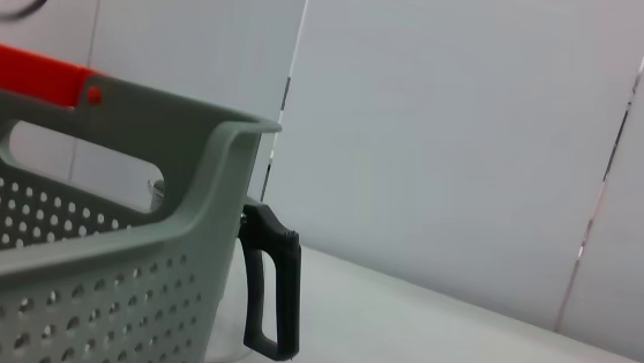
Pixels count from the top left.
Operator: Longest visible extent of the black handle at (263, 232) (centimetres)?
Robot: Looks like 10.4 cm.
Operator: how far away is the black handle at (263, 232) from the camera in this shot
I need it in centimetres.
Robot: Somewhere near 48.1 cm.
